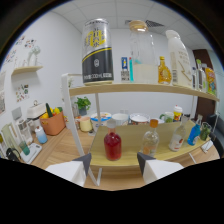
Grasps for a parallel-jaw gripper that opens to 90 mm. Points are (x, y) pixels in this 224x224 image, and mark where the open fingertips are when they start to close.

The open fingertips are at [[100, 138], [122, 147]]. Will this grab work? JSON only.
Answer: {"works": false, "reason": "slips"}

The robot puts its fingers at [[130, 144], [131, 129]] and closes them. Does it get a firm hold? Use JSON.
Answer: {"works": false, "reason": "misses"}

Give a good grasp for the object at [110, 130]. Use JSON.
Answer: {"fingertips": [[97, 134], [125, 137]]}

